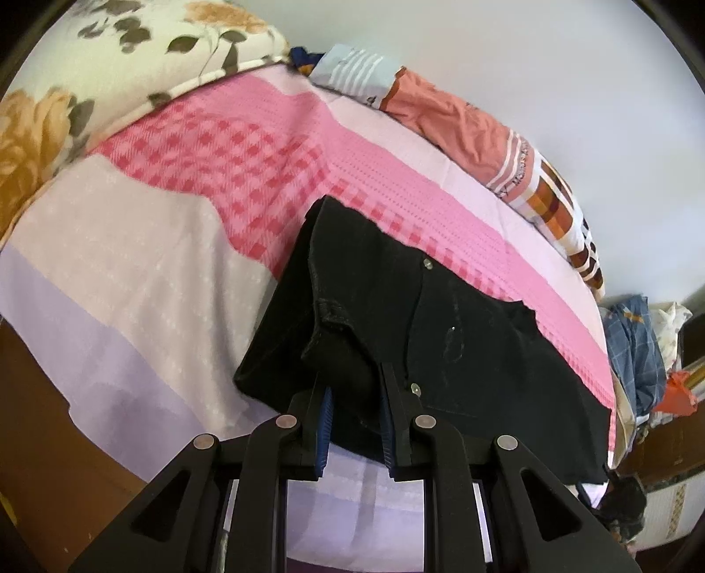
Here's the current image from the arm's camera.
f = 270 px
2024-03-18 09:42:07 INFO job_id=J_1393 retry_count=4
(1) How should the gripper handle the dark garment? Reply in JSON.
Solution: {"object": "dark garment", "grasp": "pinch a raised fold or edge", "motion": "lift slowly", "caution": "avoid catching the sheet underneath"}
(2) Relative to the camera, is the spot at pixel (x=321, y=270) farther off than the spot at pixel (x=412, y=366)? Answer in JSON.
Solution: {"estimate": false}
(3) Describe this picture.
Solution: A two-fingered gripper reaches toward a black garment lying on a bed with a pink, white and lavender sheet, with a floral pillow and a rolled patterned cloth near the edges.
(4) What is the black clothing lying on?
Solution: A bed with a pink and white sheet
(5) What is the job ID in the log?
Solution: The job ID is J_1393.
